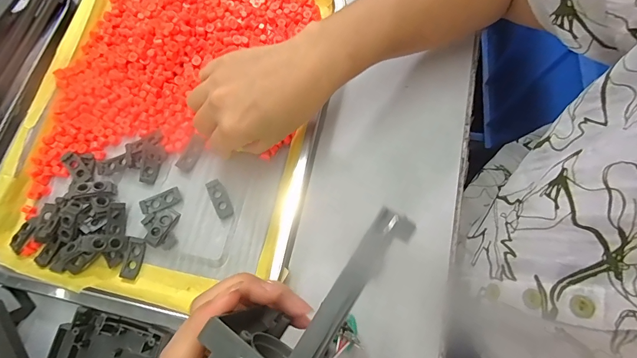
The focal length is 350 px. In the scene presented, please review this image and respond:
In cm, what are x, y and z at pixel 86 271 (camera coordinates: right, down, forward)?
(-19.7, 7.9, 29.3)

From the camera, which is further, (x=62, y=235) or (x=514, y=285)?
(x=62, y=235)

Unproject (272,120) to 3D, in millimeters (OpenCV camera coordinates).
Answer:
(-34, -43, 251)

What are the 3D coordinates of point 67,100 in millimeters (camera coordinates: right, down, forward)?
(-236, -74, 325)

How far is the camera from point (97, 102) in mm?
328

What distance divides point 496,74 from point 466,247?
0.571 meters

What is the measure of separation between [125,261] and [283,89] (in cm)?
20.1

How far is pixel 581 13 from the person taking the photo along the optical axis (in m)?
0.240

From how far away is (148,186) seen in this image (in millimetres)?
314

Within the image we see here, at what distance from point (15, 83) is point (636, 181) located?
0.491m

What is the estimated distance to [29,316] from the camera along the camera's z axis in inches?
11.51

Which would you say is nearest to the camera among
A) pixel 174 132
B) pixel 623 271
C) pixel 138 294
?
pixel 623 271

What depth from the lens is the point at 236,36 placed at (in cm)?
32.9

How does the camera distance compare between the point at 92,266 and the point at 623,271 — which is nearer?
the point at 623,271

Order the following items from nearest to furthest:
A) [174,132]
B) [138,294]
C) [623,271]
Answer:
1. [623,271]
2. [138,294]
3. [174,132]

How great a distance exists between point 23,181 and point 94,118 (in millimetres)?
82

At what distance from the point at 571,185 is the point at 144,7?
41.1 cm

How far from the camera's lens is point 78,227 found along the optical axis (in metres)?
0.289

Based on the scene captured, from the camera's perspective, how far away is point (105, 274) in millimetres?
293

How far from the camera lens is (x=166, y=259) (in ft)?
0.979

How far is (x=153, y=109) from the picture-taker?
32.0 cm

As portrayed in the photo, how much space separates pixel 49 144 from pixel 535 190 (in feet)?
1.363

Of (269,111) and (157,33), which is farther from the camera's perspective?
(157,33)
